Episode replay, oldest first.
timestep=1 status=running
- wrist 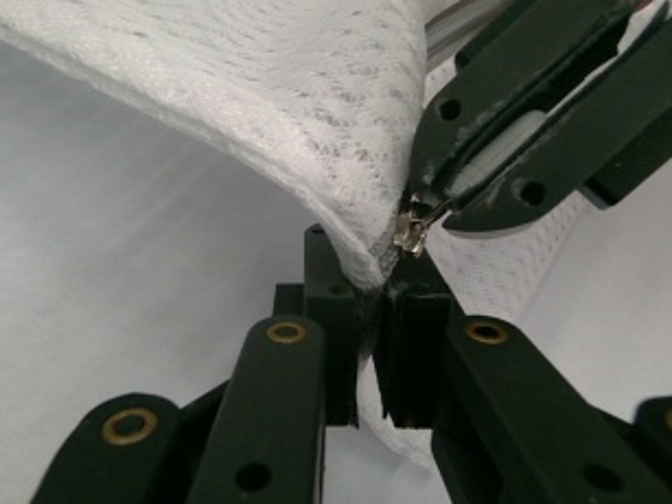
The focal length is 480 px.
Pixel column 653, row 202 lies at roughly 0.212 metres from the camera.
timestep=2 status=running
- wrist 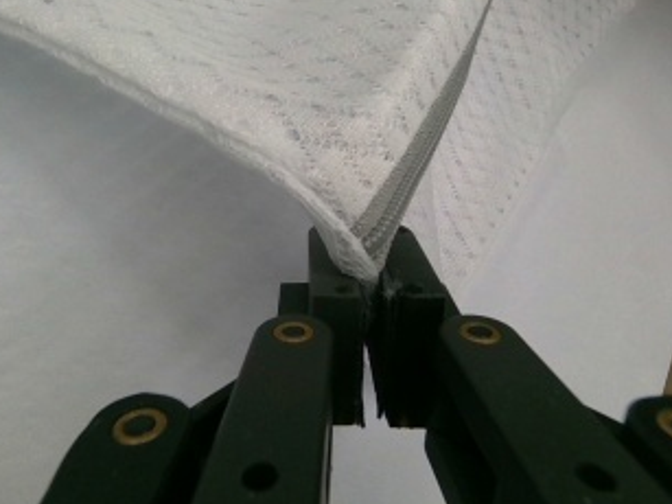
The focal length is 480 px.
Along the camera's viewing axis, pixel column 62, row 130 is 0.110 metres out.
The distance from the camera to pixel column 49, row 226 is 0.104 metres.
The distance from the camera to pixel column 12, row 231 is 0.100 metres.
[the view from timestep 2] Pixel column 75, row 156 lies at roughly 0.110 metres from the camera.
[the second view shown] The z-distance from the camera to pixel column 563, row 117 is 0.203 metres.
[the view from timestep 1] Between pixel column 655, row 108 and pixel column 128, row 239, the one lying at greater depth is pixel column 128, row 239.
